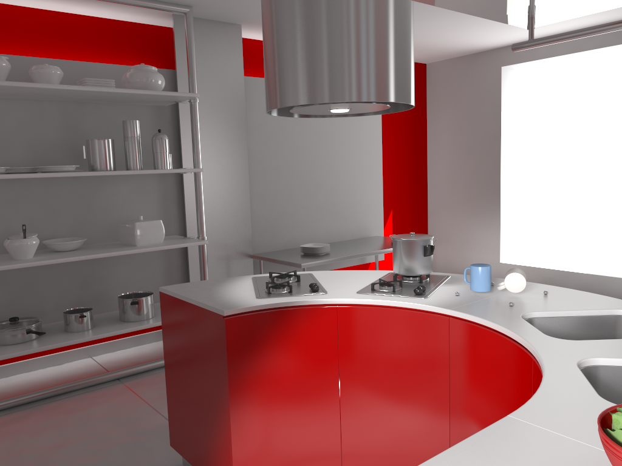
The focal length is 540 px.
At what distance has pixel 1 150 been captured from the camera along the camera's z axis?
348cm

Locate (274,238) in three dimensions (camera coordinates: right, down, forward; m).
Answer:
(-0.33, 0.05, 4.87)

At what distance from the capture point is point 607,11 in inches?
175

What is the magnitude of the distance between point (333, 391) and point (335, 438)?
0.67 feet

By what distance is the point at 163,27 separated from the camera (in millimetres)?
4396

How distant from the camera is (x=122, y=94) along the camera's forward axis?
3.46m

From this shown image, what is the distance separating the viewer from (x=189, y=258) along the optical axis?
429cm

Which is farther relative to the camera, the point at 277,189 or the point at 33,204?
the point at 277,189

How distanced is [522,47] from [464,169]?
5544 mm

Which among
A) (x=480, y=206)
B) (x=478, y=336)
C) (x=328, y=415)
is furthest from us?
(x=480, y=206)

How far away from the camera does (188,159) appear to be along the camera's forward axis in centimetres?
422

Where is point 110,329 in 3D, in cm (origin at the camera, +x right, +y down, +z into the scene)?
(-130, 63, 350)

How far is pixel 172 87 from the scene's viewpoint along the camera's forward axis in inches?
164

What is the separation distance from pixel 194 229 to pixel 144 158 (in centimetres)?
66

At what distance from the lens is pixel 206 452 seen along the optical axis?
2297 millimetres

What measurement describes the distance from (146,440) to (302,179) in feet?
9.21

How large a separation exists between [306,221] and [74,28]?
247cm

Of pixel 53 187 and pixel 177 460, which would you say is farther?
pixel 53 187

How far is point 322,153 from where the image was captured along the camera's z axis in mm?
5154

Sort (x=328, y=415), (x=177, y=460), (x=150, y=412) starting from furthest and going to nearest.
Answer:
(x=150, y=412) > (x=177, y=460) > (x=328, y=415)

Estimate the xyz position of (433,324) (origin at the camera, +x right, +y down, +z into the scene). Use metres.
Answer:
(0.46, 0.34, 2.01)

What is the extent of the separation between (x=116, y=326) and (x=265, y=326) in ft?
5.99

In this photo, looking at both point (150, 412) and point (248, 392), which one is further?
point (150, 412)
